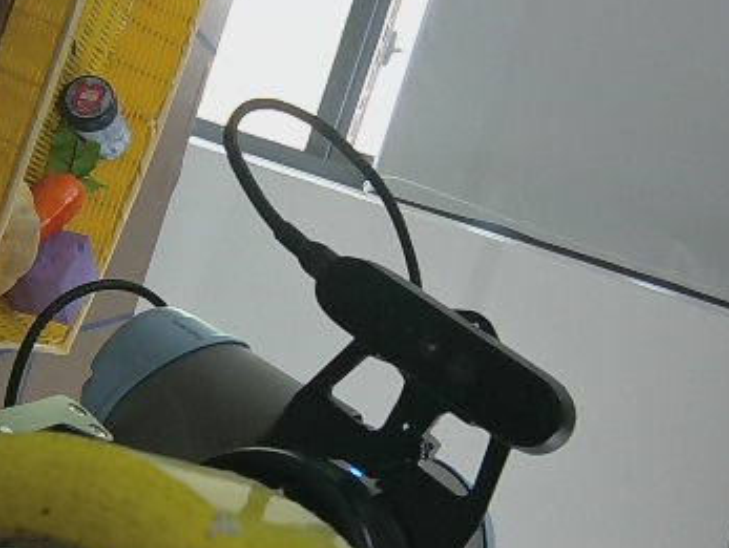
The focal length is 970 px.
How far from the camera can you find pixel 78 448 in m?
0.143

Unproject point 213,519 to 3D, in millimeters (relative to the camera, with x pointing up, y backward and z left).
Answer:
(-35, -137, 22)

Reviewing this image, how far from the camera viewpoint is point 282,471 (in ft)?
0.910

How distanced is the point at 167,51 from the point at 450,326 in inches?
28.42

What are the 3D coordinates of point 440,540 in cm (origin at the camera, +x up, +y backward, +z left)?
(-8.4, -30.7, -2.3)

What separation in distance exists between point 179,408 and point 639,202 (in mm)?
2427

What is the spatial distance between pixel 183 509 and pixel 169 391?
0.932ft

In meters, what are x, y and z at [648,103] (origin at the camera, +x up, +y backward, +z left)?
(0.445, -2.679, -0.736)

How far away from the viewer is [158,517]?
0.134 m

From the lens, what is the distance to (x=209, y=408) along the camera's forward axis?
401mm

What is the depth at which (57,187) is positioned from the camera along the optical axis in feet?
2.701

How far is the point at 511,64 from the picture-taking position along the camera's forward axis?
8.781 feet

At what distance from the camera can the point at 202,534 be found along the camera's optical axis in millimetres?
134

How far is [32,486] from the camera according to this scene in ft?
0.452

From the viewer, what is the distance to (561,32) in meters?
2.674

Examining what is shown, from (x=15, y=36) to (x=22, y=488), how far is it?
2.043 ft

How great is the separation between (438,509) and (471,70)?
96.90 inches
